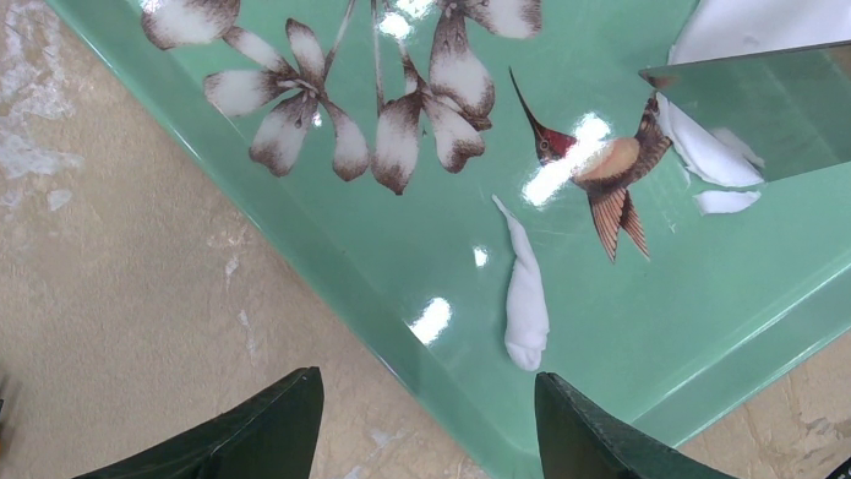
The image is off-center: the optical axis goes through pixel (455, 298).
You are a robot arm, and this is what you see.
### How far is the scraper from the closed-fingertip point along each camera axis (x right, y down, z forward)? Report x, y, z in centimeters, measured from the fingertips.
(11.4, -8.0, 0.4)

